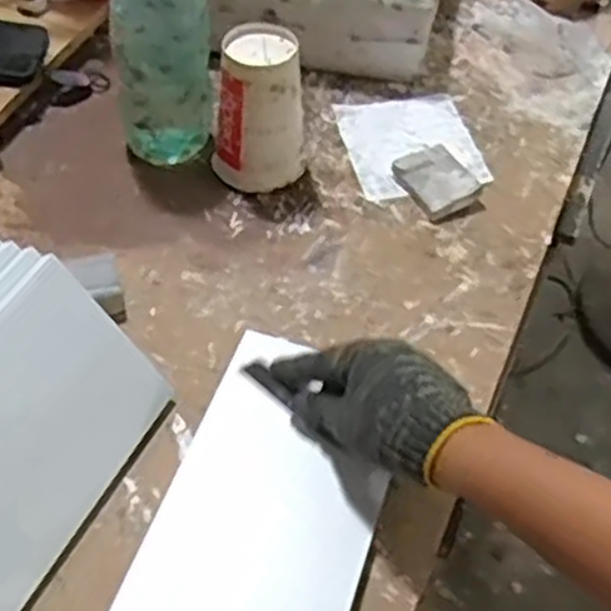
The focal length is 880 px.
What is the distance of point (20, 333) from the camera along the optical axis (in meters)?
0.567

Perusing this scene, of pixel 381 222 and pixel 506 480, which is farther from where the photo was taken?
pixel 381 222

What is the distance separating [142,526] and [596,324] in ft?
4.220

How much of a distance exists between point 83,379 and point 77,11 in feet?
1.506

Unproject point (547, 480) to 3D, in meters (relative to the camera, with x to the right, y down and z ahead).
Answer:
(0.130, 0.094, 0.479)

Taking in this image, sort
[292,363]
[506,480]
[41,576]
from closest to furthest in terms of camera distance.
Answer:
[506,480] < [41,576] < [292,363]

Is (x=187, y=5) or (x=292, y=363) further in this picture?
(x=187, y=5)

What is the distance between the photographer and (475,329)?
0.689 metres

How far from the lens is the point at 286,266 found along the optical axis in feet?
2.368

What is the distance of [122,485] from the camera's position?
597 millimetres

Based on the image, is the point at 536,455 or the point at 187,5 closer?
the point at 536,455

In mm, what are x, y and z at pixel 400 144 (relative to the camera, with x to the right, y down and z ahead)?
(87, -148, 815)

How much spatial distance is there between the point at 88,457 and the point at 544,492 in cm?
29.7

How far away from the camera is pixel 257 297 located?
700mm

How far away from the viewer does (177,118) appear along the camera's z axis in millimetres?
754

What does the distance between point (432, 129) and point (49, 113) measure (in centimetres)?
36.2

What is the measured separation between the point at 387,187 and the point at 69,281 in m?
0.313

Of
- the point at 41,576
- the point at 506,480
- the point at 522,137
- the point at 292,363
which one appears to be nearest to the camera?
the point at 506,480

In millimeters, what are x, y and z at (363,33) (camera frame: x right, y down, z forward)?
(55, -258, 834)

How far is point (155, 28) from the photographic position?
68.2 cm

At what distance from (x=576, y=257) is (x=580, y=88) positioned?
0.891 meters

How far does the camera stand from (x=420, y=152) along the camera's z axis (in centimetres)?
79.4

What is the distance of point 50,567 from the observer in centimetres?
55.6
